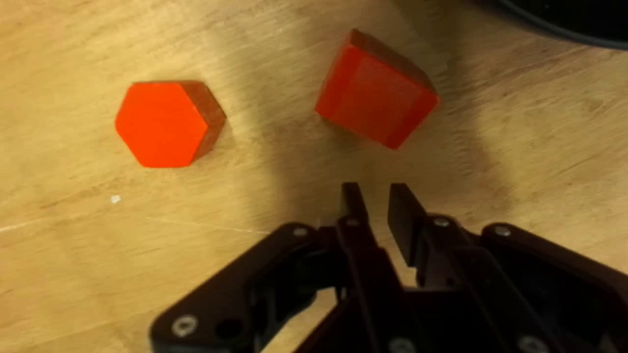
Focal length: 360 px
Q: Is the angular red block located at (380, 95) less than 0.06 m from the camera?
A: No
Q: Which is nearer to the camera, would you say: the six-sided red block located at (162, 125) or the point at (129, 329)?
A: The six-sided red block located at (162, 125)
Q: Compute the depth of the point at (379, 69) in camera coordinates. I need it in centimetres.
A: Roughly 13.5 cm
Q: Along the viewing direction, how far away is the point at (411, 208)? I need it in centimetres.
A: Roughly 14.3 cm
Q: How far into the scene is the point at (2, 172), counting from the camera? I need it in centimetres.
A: Roughly 18.3 cm
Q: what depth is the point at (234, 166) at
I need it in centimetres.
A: Roughly 18.0 cm
